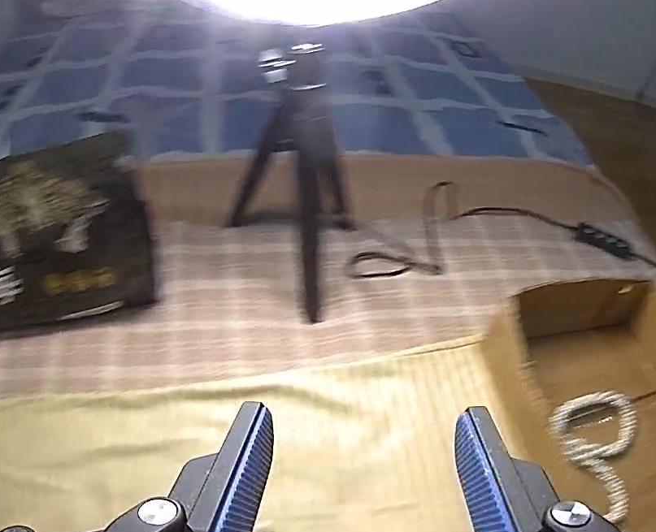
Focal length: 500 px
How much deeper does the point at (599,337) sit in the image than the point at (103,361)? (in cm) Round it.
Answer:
Roughly 6 centimeters
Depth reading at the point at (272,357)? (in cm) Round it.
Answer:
Roughly 36 centimeters
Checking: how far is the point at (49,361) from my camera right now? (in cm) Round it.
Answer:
Roughly 33 centimeters
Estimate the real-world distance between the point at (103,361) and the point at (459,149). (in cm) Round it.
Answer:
Roughly 49 centimeters
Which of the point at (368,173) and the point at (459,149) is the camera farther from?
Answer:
The point at (459,149)
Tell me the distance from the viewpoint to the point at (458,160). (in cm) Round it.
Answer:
Roughly 58 centimeters
